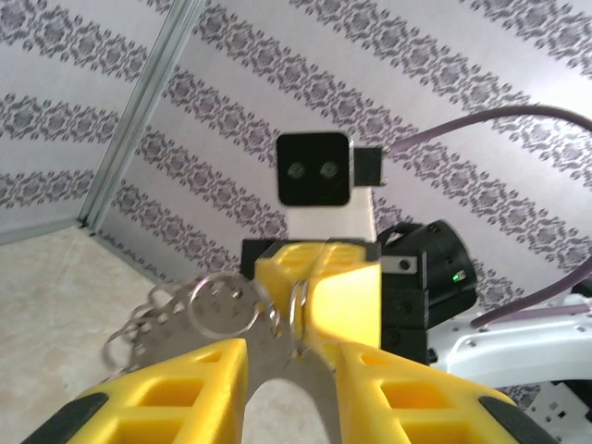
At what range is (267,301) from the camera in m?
0.132

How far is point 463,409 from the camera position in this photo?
6.1cm

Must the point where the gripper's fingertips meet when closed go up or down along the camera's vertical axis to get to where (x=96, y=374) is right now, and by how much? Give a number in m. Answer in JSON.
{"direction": "down", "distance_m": 0.165}

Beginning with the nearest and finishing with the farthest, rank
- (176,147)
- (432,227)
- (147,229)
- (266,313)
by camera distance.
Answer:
(266,313), (432,227), (176,147), (147,229)

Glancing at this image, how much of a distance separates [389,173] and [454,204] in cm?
12.9

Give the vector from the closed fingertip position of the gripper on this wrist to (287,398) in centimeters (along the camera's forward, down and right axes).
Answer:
(55.0, 27.3, -0.5)

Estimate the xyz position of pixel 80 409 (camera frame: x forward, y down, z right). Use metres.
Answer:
(0.060, 0.031, -0.035)

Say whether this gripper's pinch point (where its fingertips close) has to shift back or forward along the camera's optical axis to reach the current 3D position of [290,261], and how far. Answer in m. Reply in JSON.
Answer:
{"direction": "forward", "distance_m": 0.059}

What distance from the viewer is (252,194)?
735 millimetres

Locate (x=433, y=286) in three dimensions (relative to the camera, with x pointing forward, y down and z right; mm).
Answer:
(254, 43, 101)

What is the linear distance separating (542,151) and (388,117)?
26.4 centimetres

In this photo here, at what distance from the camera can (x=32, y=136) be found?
1.879 ft

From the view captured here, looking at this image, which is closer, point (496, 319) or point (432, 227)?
point (432, 227)

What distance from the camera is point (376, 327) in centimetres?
13.4

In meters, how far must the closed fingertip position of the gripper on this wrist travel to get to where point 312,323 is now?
0.025

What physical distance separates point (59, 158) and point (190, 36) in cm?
33.5

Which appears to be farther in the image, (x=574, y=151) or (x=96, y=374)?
(x=574, y=151)

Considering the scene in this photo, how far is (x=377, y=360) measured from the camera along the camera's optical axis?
80 millimetres

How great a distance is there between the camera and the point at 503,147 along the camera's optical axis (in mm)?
621

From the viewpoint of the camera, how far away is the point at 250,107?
702 millimetres

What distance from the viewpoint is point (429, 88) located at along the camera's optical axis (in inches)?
24.67

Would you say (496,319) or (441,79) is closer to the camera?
(496,319)

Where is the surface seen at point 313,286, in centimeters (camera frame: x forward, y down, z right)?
(12.0, 2.0, 0.8)

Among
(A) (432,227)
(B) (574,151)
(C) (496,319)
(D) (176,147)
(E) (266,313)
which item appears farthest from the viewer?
(D) (176,147)

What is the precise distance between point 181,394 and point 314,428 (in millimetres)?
629

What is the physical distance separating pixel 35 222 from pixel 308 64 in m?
0.591

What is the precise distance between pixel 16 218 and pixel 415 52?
75.9cm
